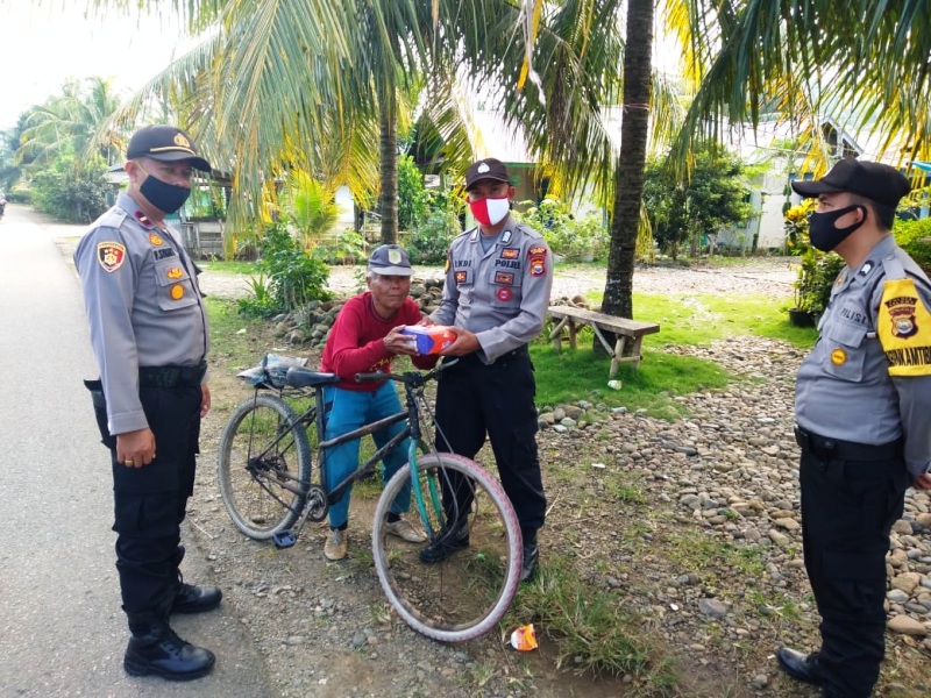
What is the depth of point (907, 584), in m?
3.193
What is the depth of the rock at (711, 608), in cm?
300.4
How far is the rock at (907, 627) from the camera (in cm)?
285.9
